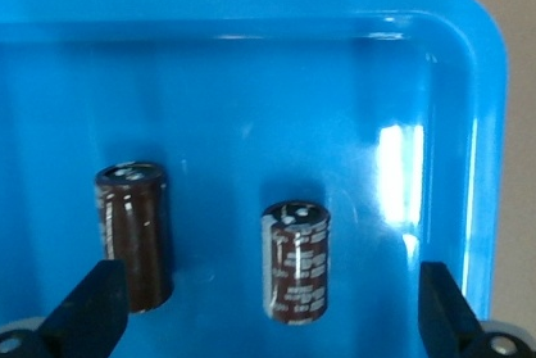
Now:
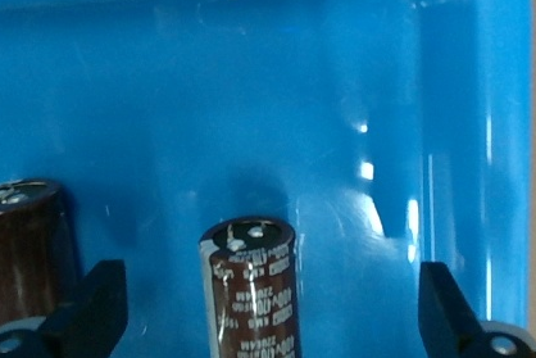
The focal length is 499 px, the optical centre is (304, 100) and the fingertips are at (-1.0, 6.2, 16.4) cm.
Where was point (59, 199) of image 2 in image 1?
[163, 179]
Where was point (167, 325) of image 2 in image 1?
[231, 273]
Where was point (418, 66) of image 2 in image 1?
[427, 101]
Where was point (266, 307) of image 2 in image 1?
[307, 264]
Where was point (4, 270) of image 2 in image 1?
[126, 225]
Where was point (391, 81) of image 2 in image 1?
[406, 110]
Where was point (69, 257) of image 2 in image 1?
[166, 220]
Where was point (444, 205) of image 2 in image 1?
[438, 205]
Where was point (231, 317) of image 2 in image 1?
[282, 269]
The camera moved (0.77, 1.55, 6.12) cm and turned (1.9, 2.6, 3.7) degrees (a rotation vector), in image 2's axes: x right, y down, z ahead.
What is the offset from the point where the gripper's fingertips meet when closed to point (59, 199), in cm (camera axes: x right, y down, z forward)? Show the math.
Same point in image 1: (163, 179)
Lens distortion: small
With the camera's turn undone = (163, 179) rotated by (-1.9, -2.6, -3.7) degrees = (143, 207)
Disparity in x = 143 - 59 = 84 px
Pixels from centre = 143 - 304 = -161 px
Depth = (focal length · move right - pixels from centre · move ahead) / disparity = (499 · 0.77 - (-161) · 6.12) / 84 = (384.23 - (-985.32)) / 84 = 1369.55 / 84 = 16.3 cm
Right of the camera = (x - centre x) · depth / focal length = (59 - 304) · 16.3 / 499 = -8.0 cm
Down from the camera = (y - centre y) · depth / focal length = (199 - 100) · 16.3 / 499 = 3.2 cm
From the fingertips = (right, down, depth) - fingertips = (-8.0, 3.2, 16.3) - (-1.0, 6.2, 16.4) = (-7.0, -3.0, -0.1) cm
Between the fingers? no
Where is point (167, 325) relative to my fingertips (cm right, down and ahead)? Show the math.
Same point in image 1: (231, 273)
Lens distortion: small
With the camera's turn undone = (231, 273) rotated by (-1.9, -2.6, -3.7) degrees = (219, 298)
Disparity in x = 219 - 167 = 52 px
Pixels from centre = 219 - 304 = -85 px
Depth = (focal length · move right - pixels from centre · move ahead) / disparity = (499 · 0.77 - (-85) · 6.12) / 52 = (384.23 - (-520.2)) / 52 = 904.43 / 52 = 17.4 cm
Right of the camera = (x - centre x) · depth / focal length = (167 - 304) · 17.4 / 499 = -4.8 cm
Down from the camera = (y - centre y) · depth / focal length = (325 - 100) · 17.4 / 499 = 7.8 cm
From the fingertips = (right, down, depth) - fingertips = (-4.8, 7.8, 17.4) - (-1.0, 6.2, 16.4) = (-3.8, 1.6, 1.0) cm
Between the fingers? maybe
